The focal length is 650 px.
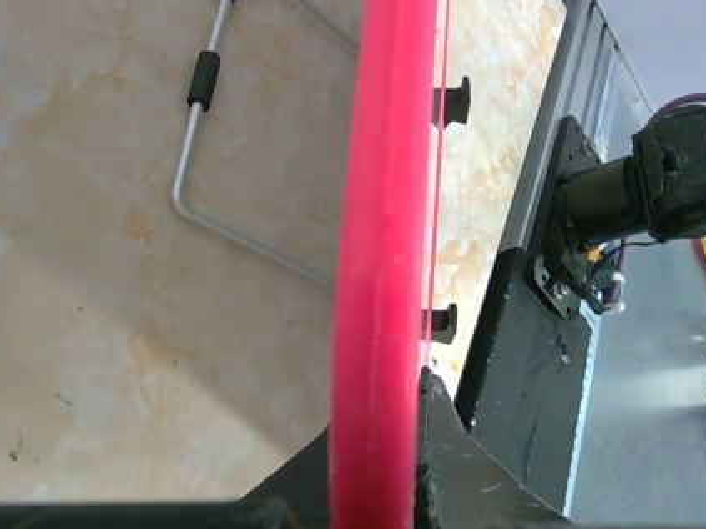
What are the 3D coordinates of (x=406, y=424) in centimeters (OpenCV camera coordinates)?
(0.5, 1.4, 5.5)

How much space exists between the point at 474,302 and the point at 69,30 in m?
0.271

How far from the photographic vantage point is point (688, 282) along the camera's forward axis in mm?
765

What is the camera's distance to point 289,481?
0.086m

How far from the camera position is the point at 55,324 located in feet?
0.767

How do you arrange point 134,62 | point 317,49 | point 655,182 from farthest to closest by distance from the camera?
point 655,182 → point 317,49 → point 134,62

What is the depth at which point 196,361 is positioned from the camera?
0.269 m

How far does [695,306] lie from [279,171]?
63.7cm

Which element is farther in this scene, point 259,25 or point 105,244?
point 259,25

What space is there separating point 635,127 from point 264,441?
2.080 feet

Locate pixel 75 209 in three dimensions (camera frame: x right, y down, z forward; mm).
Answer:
(-103, -20, 250)

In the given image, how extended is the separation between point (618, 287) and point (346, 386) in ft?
1.882

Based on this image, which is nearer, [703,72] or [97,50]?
[97,50]

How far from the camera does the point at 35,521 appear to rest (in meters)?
0.035

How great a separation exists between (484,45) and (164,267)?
352 mm

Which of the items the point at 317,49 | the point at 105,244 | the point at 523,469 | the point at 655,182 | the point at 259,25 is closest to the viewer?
the point at 105,244

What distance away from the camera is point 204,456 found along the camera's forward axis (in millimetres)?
261

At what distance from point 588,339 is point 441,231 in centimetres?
19.0

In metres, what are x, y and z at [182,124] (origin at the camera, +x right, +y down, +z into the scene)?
(-0.074, -0.061, 0.294)

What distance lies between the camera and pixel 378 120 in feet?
0.201

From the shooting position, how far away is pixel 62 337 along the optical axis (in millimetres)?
234

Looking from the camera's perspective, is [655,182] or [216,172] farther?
[655,182]

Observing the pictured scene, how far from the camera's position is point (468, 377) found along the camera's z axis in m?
0.401
